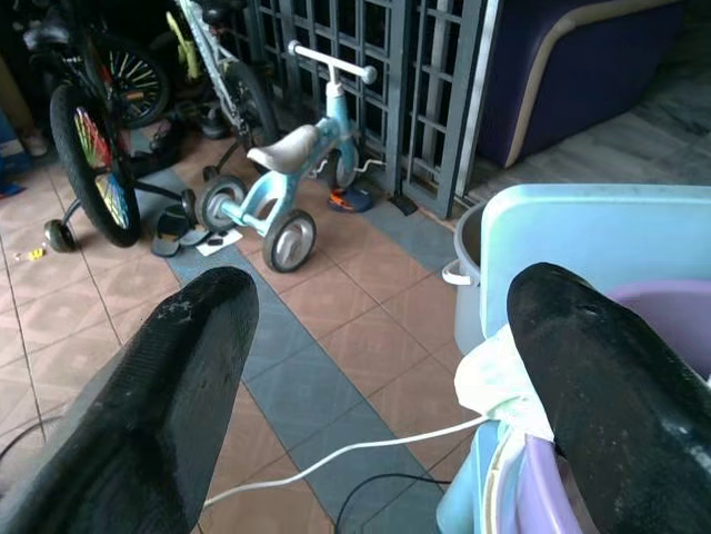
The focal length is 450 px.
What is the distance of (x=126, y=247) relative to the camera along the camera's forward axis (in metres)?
1.24

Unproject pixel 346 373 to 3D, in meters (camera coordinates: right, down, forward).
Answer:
(-0.030, 0.240, 1.005)

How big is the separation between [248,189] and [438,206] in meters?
0.57

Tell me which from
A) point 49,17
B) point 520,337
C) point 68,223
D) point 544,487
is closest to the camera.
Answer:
point 520,337

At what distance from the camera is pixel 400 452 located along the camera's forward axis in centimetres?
87.9

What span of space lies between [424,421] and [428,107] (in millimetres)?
821

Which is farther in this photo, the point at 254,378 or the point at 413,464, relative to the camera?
the point at 254,378

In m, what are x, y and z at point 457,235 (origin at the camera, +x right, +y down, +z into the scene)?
(0.192, -0.060, 0.883)

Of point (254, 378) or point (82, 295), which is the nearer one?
point (254, 378)

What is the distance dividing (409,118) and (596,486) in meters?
1.32

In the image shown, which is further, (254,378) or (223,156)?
(223,156)

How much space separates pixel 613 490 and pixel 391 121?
131.7 centimetres

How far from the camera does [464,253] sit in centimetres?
84.1

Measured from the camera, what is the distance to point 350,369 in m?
1.01

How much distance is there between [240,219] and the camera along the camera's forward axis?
126.8cm

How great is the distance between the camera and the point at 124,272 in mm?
1233

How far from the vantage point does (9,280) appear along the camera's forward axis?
3.977 ft

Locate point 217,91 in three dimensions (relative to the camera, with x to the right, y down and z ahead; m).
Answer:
(-0.481, -0.589, 1.511)

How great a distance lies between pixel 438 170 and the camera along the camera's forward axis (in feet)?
4.32

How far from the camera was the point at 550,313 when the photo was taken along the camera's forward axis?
0.269 ft

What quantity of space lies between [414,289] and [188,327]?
3.645 ft

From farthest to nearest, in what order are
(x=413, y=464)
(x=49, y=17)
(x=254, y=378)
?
(x=49, y=17) > (x=254, y=378) > (x=413, y=464)

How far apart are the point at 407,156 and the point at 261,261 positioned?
1.791ft
